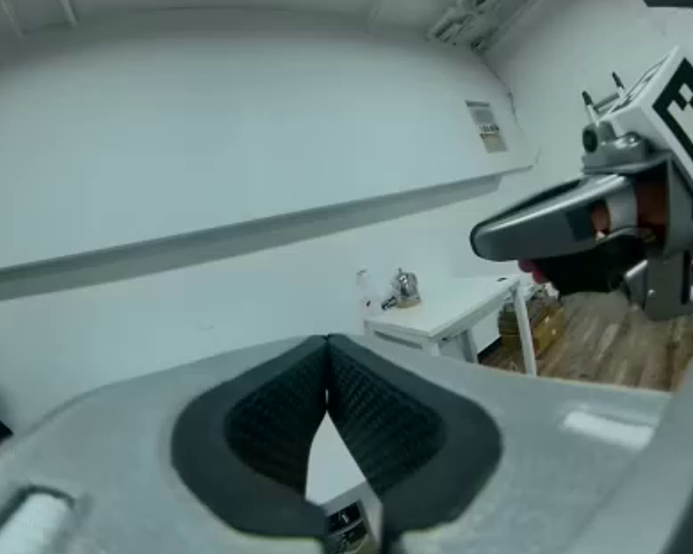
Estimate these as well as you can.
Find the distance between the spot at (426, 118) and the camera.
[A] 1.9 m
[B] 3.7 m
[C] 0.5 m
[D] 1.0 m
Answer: [A] 1.9 m
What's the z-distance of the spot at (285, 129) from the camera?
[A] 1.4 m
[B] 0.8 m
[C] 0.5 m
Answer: [A] 1.4 m
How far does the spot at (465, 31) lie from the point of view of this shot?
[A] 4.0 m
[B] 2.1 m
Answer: [B] 2.1 m
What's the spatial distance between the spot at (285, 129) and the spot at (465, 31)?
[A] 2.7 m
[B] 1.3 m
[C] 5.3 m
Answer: [A] 2.7 m
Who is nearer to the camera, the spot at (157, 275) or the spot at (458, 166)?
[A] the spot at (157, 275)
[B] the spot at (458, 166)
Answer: [A] the spot at (157, 275)
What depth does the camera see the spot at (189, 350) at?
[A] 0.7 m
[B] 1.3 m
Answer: [B] 1.3 m
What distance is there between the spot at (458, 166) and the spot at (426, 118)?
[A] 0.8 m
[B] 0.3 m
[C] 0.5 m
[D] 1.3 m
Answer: [C] 0.5 m
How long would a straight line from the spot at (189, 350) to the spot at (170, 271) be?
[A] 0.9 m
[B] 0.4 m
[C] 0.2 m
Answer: [B] 0.4 m
